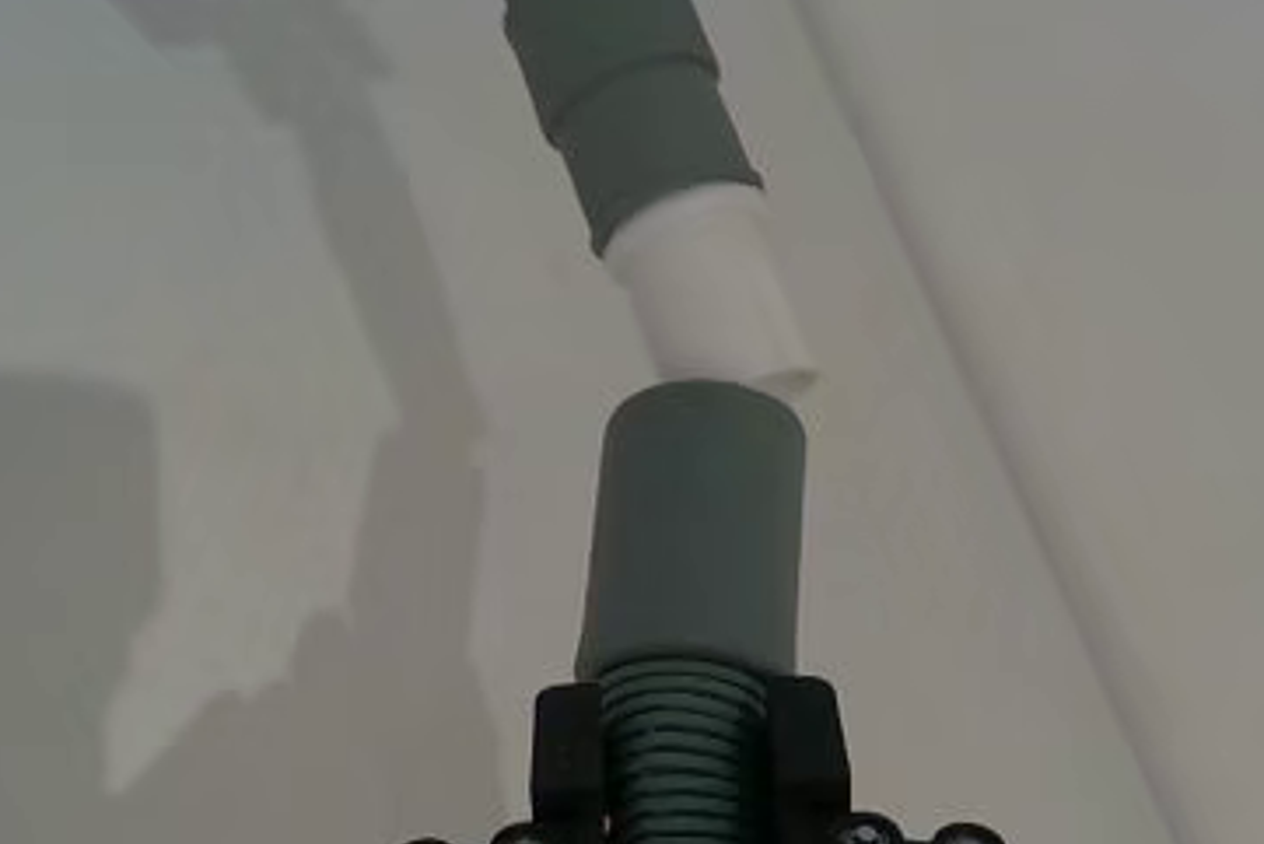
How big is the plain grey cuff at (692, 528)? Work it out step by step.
Actual span ~ 3.6 cm
Endpoints: (687, 651), (700, 382)
Apparent span = sqrt((700 - 687)**2 + (651 - 382)**2) = 269 px
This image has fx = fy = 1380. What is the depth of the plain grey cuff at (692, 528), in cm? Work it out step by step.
Distance from the camera = focal length * actual span / apparent span = 1380 * 3.6 / 269 = 18.5 cm
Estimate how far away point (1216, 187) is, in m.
0.43
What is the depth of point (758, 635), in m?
0.17
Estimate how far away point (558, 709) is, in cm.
16.7
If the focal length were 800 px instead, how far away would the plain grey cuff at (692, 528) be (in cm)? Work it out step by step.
Distance from the camera = focal length * actual span / apparent span = 800 * 3.6 / 269 = 10.7 cm
